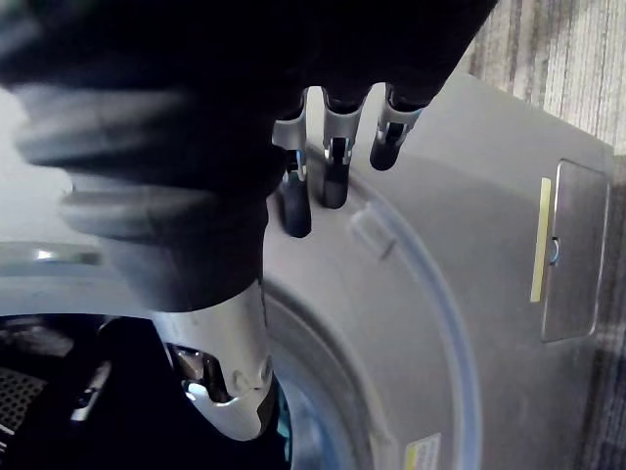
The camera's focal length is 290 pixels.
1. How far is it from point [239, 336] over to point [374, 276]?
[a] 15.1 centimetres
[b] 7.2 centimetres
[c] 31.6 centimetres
a
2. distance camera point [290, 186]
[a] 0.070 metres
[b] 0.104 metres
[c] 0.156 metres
c
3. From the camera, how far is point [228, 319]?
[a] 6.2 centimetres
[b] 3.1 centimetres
a
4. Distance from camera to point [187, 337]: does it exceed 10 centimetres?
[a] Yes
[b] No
b
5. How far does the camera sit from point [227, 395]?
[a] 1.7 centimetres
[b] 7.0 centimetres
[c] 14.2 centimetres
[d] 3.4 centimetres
b
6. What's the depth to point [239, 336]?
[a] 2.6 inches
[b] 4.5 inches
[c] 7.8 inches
a
